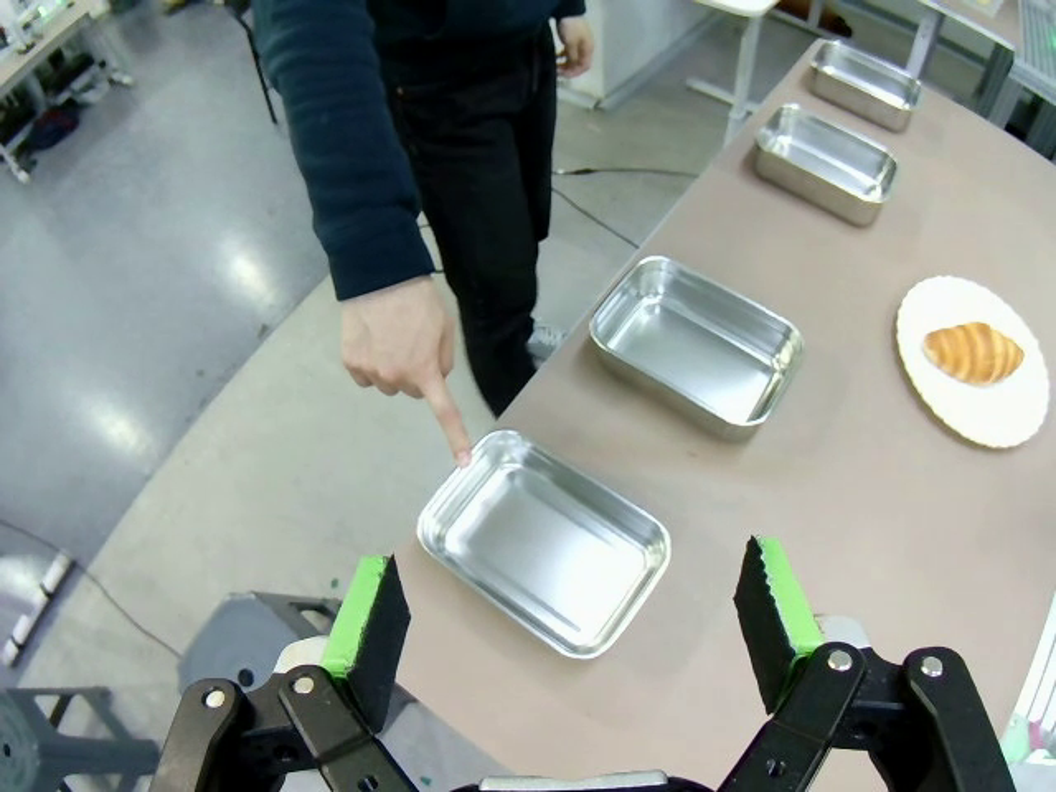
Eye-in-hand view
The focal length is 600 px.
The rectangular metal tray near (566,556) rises 5 centimeters from the table.
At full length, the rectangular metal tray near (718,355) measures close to 19 centimeters.
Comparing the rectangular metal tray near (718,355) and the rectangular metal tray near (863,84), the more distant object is the rectangular metal tray near (863,84).
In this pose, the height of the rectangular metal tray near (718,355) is 6 centimeters.
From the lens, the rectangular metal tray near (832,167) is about 70 centimeters away.
